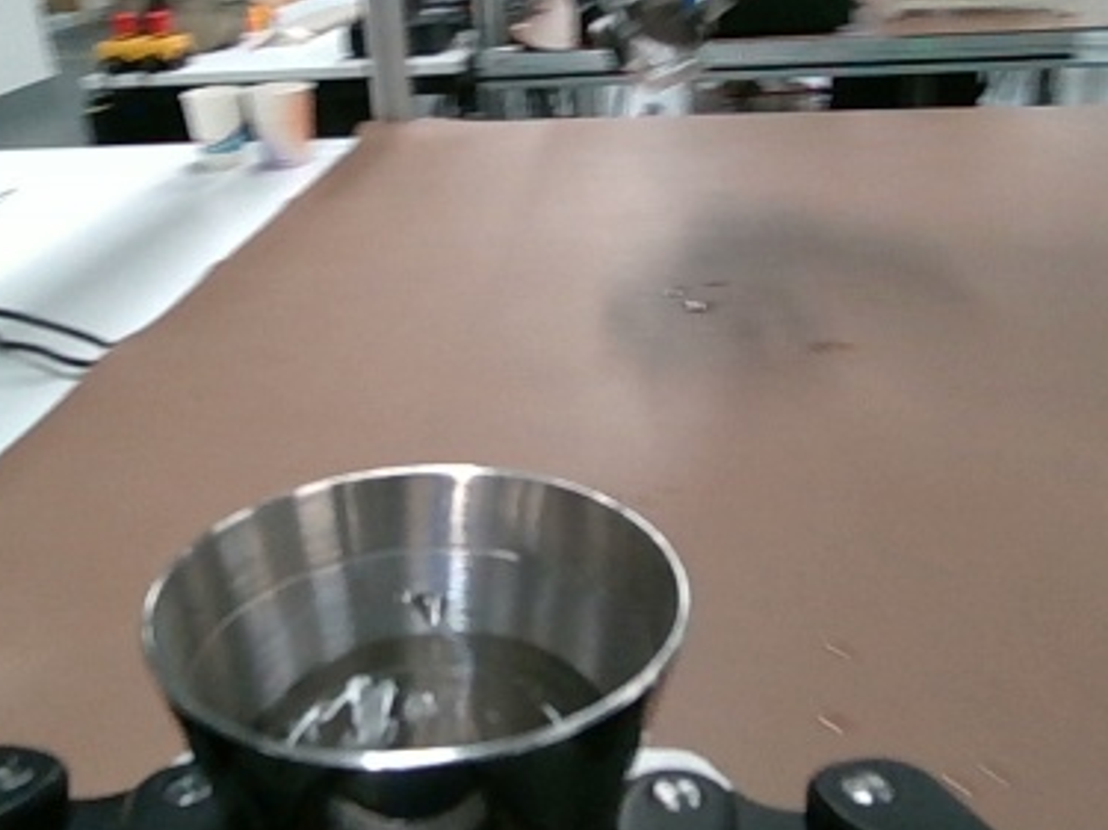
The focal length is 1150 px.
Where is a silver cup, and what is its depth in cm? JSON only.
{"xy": [415, 657], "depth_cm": 13.9}
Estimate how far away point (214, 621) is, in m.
0.12
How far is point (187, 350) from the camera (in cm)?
76.9
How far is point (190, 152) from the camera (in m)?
1.40
